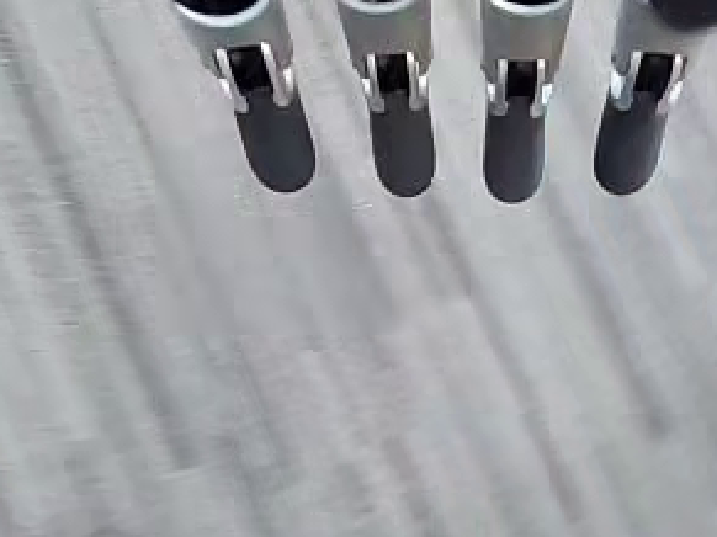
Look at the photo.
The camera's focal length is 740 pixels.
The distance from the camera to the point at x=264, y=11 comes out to 12.6 centimeters.
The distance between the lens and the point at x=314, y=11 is 73.3 centimeters.
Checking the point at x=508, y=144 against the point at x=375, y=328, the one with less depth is the point at x=508, y=144.
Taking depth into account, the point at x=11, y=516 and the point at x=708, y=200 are 71.6 centimeters apart.
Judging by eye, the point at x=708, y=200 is 79.1 centimeters from the camera.
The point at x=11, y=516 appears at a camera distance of 56.9 centimeters.
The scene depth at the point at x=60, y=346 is 60.7 centimeters.
